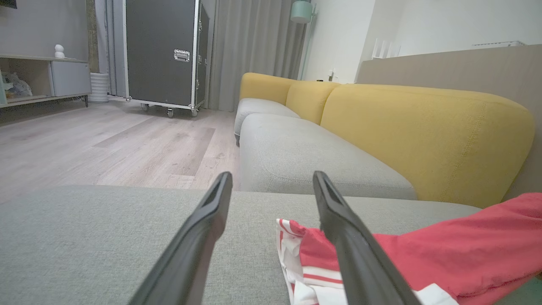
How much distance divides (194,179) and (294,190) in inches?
29.94

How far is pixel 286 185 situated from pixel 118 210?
394 millimetres

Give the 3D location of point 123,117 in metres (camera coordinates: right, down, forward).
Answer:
(-1.510, -0.458, 2.096)

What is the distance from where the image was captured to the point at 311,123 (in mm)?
1482

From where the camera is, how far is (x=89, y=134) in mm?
1525

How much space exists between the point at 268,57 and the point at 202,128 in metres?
1.826

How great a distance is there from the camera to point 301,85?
221.1 cm

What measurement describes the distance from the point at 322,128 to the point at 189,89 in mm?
1666

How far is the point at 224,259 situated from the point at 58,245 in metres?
0.184

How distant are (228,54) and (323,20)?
1455mm

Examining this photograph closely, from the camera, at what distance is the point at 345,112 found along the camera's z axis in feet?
4.286

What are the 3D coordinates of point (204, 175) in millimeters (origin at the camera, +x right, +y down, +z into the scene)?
(-391, 83, 1231)

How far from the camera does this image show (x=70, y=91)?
192.6 centimetres

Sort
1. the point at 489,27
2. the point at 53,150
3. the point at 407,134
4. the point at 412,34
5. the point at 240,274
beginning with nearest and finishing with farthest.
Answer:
1. the point at 240,274
2. the point at 407,134
3. the point at 489,27
4. the point at 53,150
5. the point at 412,34

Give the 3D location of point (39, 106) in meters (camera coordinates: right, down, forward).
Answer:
(-2.313, -0.546, 1.943)

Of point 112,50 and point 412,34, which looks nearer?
point 412,34

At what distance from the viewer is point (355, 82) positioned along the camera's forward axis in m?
1.784

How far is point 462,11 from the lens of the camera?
1.159m

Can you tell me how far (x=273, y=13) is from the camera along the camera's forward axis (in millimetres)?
3062

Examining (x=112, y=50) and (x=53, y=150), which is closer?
(x=53, y=150)

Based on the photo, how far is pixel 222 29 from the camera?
302.5 cm

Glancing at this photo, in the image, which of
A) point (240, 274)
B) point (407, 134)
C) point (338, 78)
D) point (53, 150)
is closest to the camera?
point (240, 274)

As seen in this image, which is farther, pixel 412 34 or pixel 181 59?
pixel 181 59
